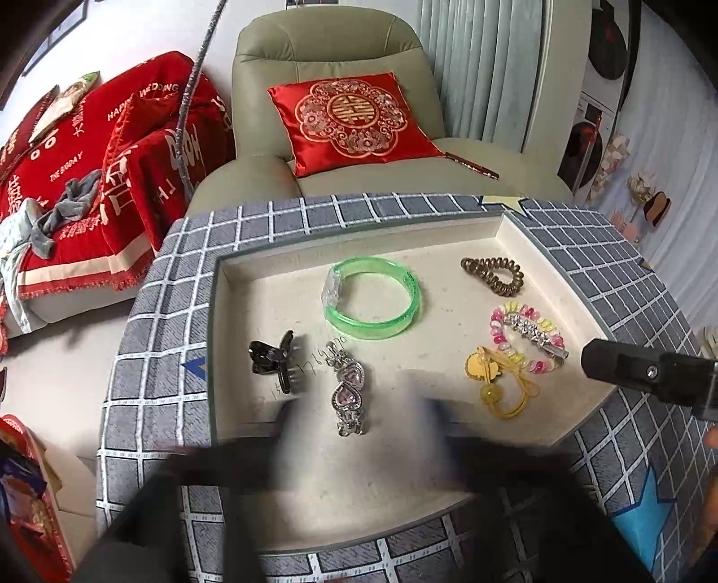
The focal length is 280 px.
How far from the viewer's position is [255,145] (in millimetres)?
752

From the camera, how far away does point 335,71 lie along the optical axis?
0.693 m

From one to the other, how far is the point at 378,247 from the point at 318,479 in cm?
19.3

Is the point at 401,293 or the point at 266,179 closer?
the point at 401,293

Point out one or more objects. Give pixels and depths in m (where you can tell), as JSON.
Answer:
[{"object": "red-covered sofa", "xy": [88, 166]}, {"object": "red cushion", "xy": [350, 121], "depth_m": 0.622}, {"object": "shallow cream tray", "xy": [251, 269], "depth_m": 0.222}, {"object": "yellow hair tie", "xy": [498, 381]}, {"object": "silver heart clip", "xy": [348, 388], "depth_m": 0.164}, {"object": "brown coil tie", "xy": [494, 274]}]

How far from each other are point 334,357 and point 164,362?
0.140 metres

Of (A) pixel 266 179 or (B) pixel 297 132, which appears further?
(B) pixel 297 132

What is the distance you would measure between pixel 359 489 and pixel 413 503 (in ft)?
0.105

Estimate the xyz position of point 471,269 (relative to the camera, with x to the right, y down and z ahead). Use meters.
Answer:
(0.096, -0.033, 0.228)

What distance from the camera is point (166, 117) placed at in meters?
0.630

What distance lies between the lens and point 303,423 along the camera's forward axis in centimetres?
15.5

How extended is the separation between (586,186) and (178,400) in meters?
2.210

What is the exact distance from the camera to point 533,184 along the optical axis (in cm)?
58.0

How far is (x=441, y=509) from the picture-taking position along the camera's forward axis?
0.101m

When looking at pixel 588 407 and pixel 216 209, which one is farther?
pixel 216 209

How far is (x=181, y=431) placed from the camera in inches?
5.80

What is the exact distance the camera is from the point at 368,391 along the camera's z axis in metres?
0.170

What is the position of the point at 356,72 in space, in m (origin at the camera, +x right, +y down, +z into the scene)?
(-0.021, -0.809, 0.706)
